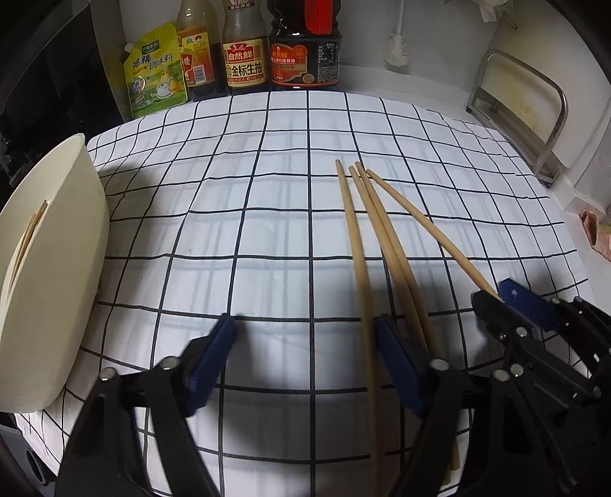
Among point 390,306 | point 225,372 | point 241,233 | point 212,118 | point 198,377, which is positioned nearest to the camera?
point 198,377

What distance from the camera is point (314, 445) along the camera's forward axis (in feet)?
0.29

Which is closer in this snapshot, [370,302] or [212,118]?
[370,302]

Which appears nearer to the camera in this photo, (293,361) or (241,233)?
(293,361)

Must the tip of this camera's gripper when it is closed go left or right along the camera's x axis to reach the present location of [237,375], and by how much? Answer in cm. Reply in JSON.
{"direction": "left", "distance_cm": 3.5}

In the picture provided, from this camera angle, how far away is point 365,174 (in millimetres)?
183

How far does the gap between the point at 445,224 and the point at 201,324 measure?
0.19 m

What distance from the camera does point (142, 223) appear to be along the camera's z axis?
0.529 feet

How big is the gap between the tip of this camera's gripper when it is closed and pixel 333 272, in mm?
32

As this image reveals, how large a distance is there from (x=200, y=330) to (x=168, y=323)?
2.3 centimetres

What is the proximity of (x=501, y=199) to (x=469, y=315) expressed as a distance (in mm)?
154

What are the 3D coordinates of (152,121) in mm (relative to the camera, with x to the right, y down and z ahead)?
(-209, -185, 231)

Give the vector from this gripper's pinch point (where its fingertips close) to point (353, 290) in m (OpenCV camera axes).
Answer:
(0.028, -0.015, 0.003)

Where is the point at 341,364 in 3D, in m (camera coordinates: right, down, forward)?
(0.019, 0.056, 0.112)

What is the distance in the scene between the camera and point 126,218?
0.16 m

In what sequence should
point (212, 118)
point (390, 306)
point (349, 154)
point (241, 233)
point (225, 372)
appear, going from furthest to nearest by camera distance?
1. point (212, 118)
2. point (349, 154)
3. point (241, 233)
4. point (390, 306)
5. point (225, 372)

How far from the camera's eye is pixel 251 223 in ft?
0.52

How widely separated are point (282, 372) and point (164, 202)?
0.17 meters

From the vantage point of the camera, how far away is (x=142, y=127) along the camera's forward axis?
0.754 ft

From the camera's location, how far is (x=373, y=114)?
0.23 m

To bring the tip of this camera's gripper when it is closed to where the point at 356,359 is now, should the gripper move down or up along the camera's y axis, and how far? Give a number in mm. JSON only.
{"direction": "down", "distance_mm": 19}

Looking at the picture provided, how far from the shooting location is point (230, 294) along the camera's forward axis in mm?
131

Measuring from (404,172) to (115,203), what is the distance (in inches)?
11.19

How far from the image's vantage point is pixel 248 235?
0.15 metres

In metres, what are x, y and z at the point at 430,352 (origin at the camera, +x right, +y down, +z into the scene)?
(0.071, 0.054, 0.110)

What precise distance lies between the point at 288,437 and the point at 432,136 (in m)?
0.32

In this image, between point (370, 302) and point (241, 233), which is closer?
point (370, 302)
